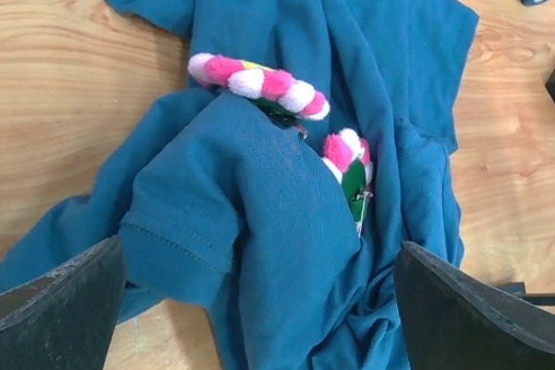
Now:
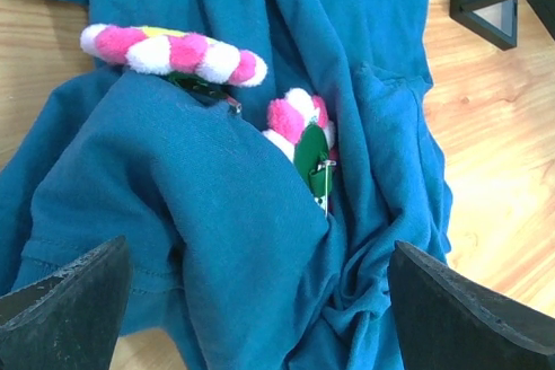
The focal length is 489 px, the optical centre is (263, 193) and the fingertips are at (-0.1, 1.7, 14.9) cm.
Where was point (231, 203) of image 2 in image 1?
[293, 207]
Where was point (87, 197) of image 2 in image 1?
[183, 183]
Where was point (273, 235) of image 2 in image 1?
[319, 241]
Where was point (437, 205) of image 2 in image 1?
[452, 247]
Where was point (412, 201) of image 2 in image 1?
[433, 235]
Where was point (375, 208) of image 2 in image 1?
[400, 238]
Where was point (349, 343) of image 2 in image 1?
[366, 346]
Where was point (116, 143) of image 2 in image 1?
[214, 144]
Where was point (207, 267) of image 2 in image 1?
[265, 254]
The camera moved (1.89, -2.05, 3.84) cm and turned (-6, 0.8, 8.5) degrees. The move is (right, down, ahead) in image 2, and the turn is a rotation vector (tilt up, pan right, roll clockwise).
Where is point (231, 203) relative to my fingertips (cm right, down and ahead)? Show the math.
In image 1: (293, 207)
Lens distortion: small
Corrected for the turn = (293, 207) rotated by (6, -0.8, -8.5) degrees = (284, 152)
Disparity in x = 284 - 231 = 53 px
Pixels from centre = 284 - 263 = 21 px
Depth = (focal length * move right - pixels from centre * move ahead) / disparity = (489 * 1.89 - 21 * 3.84) / 53 = (924.21 - 80.64) / 53 = 843.57 / 53 = 15.9 cm
Right of the camera = (x - centre x) * depth / focal length = (231 - 263) * 15.9 / 489 = -1.0 cm
Down from the camera = (y - centre y) * depth / focal length = (203 - 193) * 15.9 / 489 = 0.3 cm
Offset = (right, down, depth) - fingertips = (-1.0, 0.3, 15.9) - (-0.1, 1.7, 14.9) = (-0.9, -1.4, 1.0) cm
Between the fingers? no
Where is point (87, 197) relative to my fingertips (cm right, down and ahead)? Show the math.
In image 1: (183, 183)
Lens distortion: small
Corrected for the turn = (183, 183) rotated by (6, -0.8, -8.5) degrees = (171, 144)
Disparity in x = 171 - 87 = 84 px
Pixels from centre = 171 - 263 = -92 px
Depth = (focal length * move right - pixels from centre * move ahead) / disparity = (489 * 1.89 - (-92) * 3.84) / 84 = (924.21 - (-353.28)) / 84 = 1277.49 / 84 = 15.2 cm
Right of the camera = (x - centre x) * depth / focal length = (87 - 263) * 15.2 / 489 = -5.5 cm
Down from the camera = (y - centre y) * depth / focal length = (197 - 193) * 15.2 / 489 = 0.1 cm
Offset = (right, down, depth) - fingertips = (-5.5, 0.1, 15.2) - (-0.1, 1.7, 14.9) = (-5.4, -1.6, 0.3) cm
Between the fingers? no
